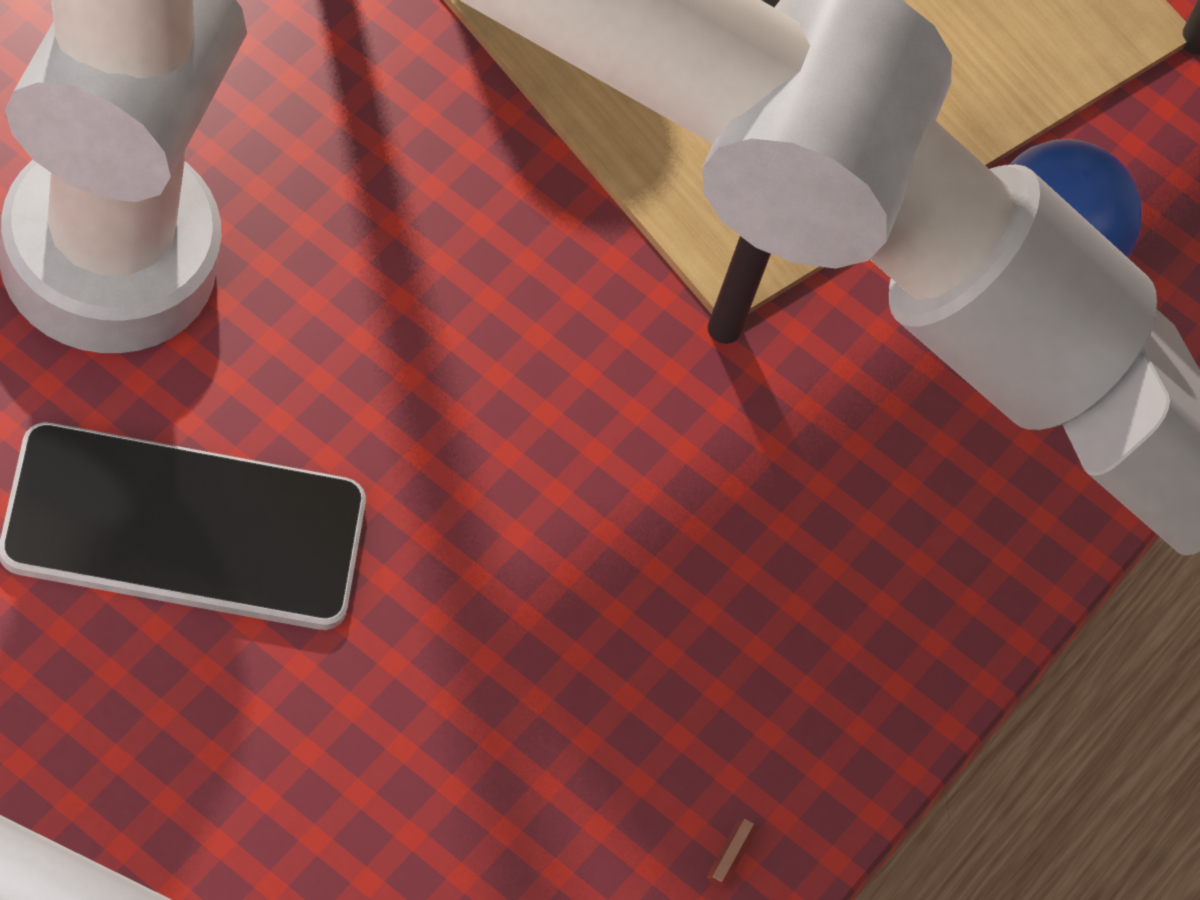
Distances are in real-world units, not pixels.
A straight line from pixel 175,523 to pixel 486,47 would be 0.3 m long.
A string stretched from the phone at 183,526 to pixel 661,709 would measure 0.2 m.
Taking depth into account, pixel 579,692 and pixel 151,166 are 0.3 m apart.
